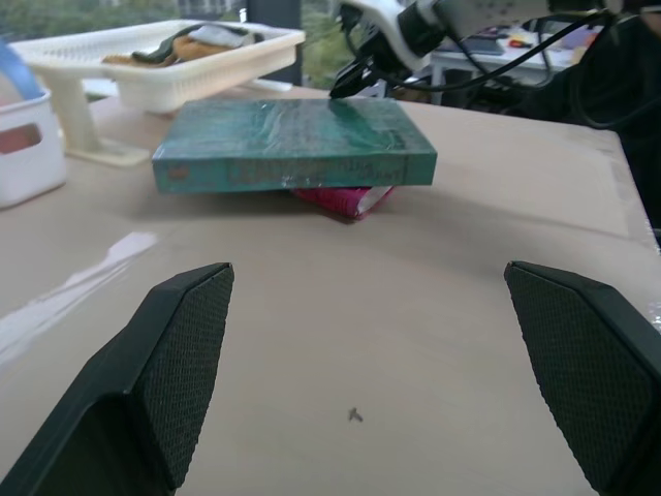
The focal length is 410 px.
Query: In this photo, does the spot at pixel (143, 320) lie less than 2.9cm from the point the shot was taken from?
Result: no
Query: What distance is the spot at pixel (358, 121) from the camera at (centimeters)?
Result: 40.4cm
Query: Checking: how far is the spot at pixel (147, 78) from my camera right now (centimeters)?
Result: 41.2cm
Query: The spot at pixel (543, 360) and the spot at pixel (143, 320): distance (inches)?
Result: 3.2in
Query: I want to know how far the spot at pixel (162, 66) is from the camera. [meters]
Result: 0.550m
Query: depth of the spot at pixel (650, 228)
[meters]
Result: 0.366m
